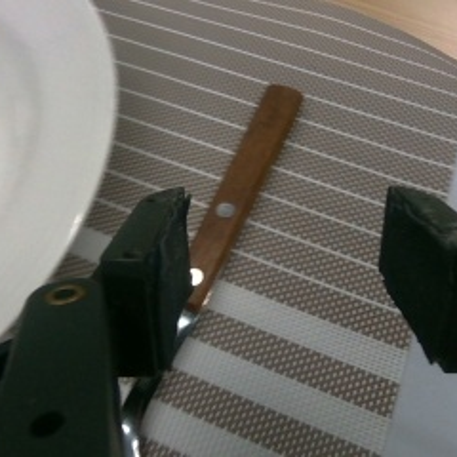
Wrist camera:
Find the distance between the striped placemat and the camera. It's about 13.9 cm away.
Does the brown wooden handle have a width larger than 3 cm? No.
